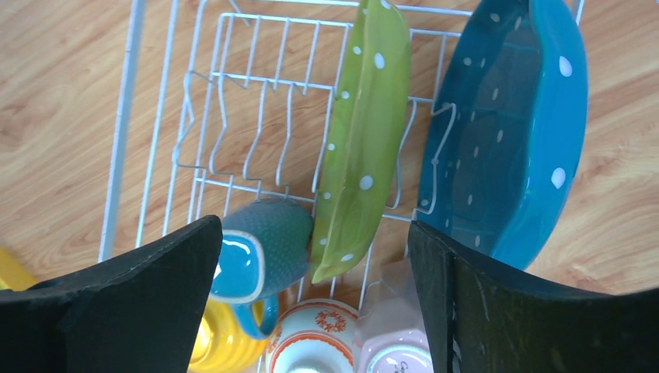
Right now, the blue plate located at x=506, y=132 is 0.116 metres from the gripper tips.
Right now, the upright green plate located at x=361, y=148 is 0.040 metres from the gripper tips.
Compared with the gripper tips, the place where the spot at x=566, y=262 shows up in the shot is lower.
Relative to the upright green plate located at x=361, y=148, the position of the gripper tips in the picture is lower.
